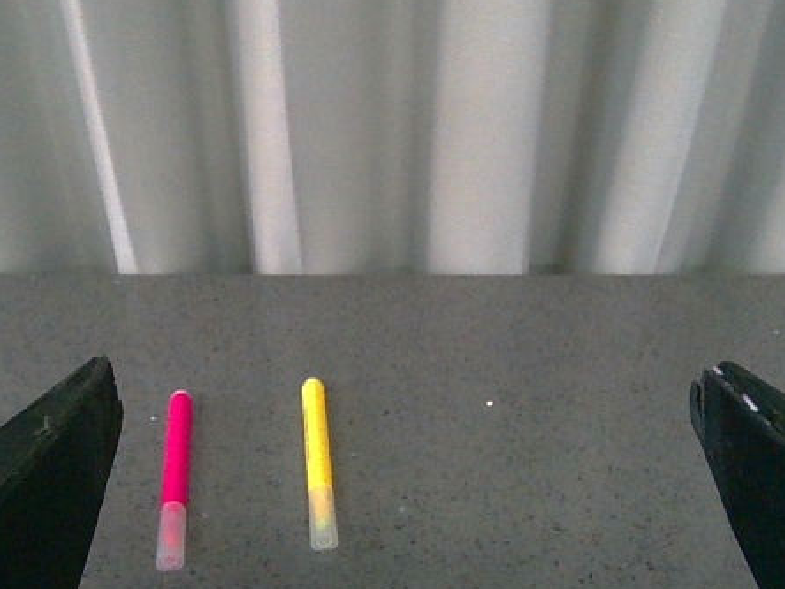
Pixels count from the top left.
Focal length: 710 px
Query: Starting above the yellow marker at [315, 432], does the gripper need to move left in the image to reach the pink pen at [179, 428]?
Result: yes
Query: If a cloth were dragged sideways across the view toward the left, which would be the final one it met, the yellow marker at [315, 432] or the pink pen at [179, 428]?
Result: the pink pen
